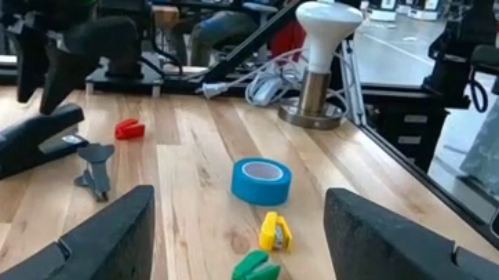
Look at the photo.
Operator: How far to the side of the end effector does the stapler lie (inches)?
Robot: Left 7.5in
Operator: How far does the hand need to go straight ahead to be even with the stapler (inches)?
Robot: Roughly 13.6in
